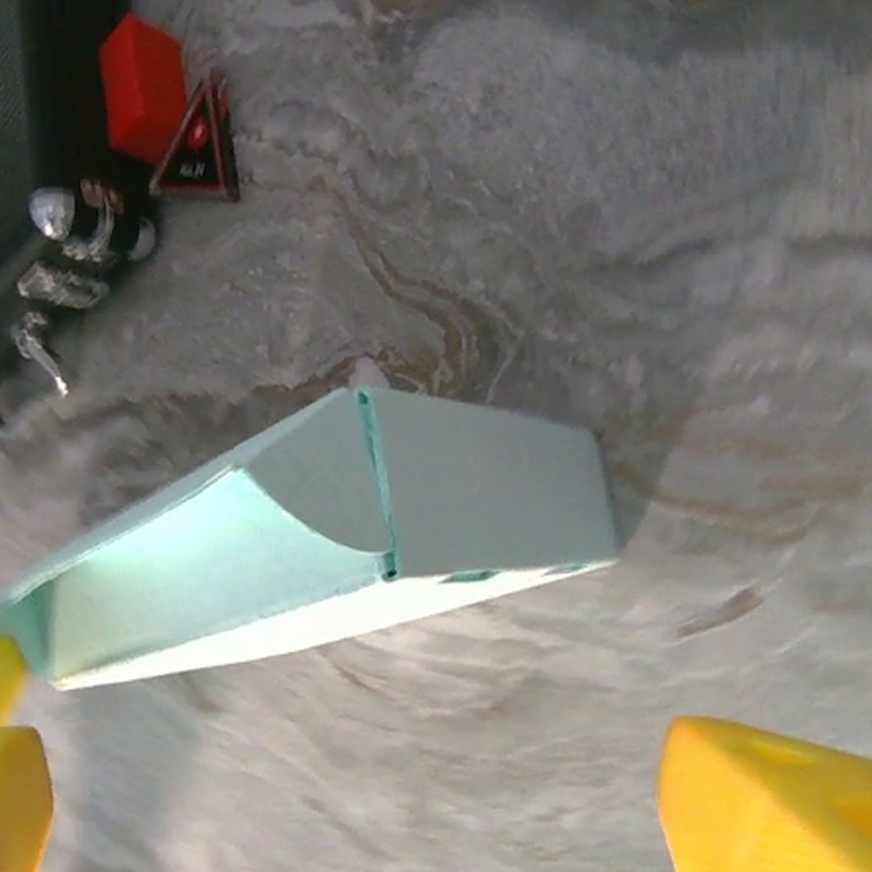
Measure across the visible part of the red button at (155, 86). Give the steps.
True size ≈ 4.0 cm
Edge pixels: (105, 92), (185, 84)
Apparent size = √((185 - 105)² + (92 - 84)²) = 80 px
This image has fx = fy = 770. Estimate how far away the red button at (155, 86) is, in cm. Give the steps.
Depth = focal length × true size / apparent size = 770 × 4.0 / 80 = 38.5 cm
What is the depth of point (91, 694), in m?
0.424
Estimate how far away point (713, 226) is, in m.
0.210
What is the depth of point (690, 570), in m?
0.210
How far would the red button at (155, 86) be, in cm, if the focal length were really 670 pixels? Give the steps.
Depth = focal length × true size / apparent size = 670 × 4.0 / 80 = 33.5 cm
